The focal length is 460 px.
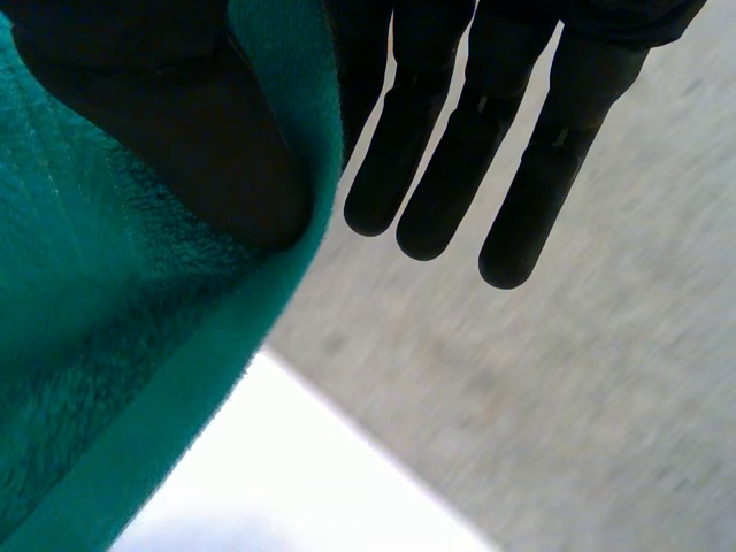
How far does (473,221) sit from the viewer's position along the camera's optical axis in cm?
59.2

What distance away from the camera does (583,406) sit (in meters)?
0.557

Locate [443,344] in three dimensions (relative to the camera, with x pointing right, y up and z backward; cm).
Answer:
(10.4, -9.5, -59.8)

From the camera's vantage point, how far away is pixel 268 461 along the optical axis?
1.394 ft

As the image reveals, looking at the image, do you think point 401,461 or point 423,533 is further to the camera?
point 401,461

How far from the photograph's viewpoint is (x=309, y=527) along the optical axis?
0.382 metres

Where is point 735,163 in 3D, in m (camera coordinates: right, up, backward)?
(0.435, 0.127, -0.525)

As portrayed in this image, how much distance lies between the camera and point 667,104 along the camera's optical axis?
1.781 ft

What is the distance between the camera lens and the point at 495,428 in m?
0.580

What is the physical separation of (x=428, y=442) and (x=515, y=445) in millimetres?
111

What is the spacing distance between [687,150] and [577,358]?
0.282 meters

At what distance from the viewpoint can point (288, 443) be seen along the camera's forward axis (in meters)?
0.475

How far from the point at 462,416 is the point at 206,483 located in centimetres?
34.5

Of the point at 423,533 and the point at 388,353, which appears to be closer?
the point at 423,533

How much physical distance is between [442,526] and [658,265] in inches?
16.03

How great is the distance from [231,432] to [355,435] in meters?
0.218

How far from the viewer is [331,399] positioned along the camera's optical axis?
2.070 ft

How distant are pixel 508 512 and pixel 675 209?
427mm

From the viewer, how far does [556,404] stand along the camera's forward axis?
56.5 cm

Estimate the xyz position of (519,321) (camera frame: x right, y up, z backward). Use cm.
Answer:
(19.8, -6.3, -57.7)
